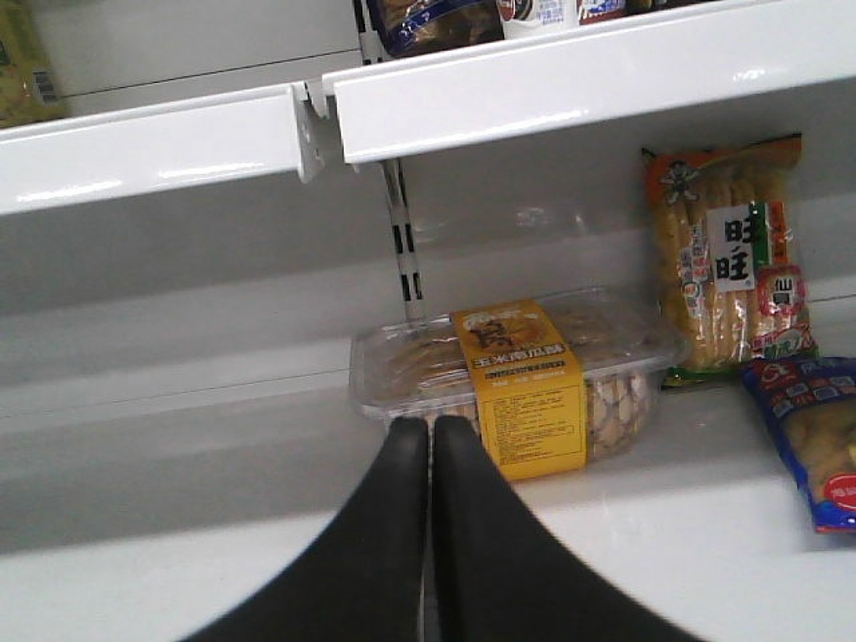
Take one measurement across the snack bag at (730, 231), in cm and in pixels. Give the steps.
Physical size ≈ 17.8 cm
Opposite edges: (722, 151), (744, 361)
Size in the image = √((744 - 722)² + (361 - 151)²) = 211 px
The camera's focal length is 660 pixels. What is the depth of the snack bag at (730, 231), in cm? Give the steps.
Distance from the camera = focal length · physical size / size in the image = 660 · 17.8 / 211 = 55.7 cm
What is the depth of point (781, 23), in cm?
21.7
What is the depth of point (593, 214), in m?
0.62
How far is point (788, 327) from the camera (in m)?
0.55
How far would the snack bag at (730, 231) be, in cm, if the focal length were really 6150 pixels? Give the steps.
Distance from the camera = focal length · physical size / size in the image = 6150 · 17.8 / 211 = 518.8 cm
